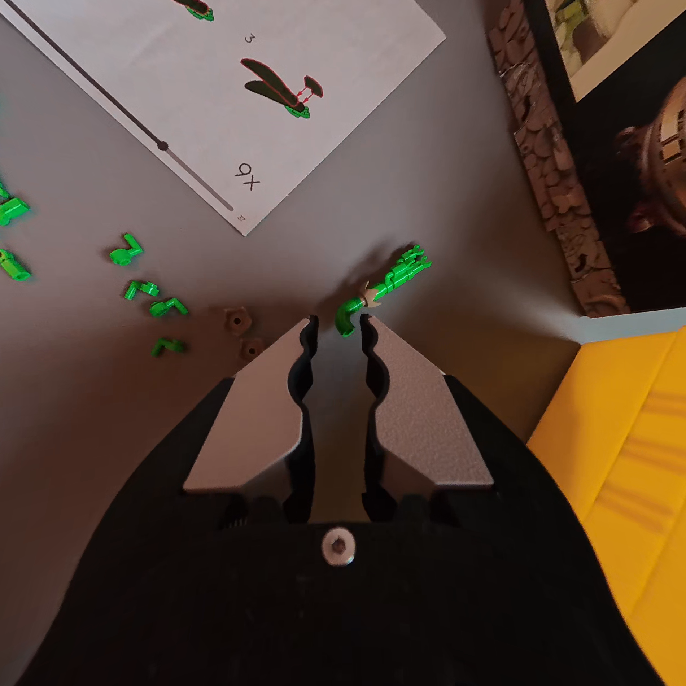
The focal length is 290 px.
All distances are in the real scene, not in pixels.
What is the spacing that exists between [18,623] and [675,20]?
37.0 cm

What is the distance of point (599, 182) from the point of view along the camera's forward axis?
0.501ft

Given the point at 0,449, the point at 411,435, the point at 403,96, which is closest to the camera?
the point at 411,435

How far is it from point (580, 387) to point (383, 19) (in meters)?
0.242

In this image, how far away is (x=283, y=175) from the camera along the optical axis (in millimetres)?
157

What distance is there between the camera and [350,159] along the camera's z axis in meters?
0.165

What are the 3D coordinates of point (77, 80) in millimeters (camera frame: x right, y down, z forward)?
(-128, -126, 140)

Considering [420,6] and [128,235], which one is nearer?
[128,235]

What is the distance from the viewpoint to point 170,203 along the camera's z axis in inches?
5.77

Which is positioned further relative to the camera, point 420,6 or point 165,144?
point 420,6

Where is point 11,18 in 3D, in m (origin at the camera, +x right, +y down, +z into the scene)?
(-0.153, -0.150, 0.135)

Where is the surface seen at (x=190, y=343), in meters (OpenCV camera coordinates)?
(-0.077, 0.000, 0.146)

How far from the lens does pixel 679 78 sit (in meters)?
0.116

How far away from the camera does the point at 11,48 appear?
13.6 centimetres

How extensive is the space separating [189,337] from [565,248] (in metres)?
0.226

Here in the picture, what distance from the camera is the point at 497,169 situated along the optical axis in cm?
18.2

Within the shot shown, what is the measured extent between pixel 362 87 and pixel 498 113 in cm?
8.7

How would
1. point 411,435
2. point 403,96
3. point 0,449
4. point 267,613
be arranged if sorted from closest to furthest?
point 267,613 → point 411,435 → point 0,449 → point 403,96

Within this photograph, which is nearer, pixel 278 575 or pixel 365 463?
pixel 278 575

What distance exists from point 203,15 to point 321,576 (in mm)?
242

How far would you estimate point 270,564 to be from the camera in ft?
0.157

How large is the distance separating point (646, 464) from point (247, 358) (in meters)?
0.180

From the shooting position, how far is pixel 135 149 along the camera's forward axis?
144 mm
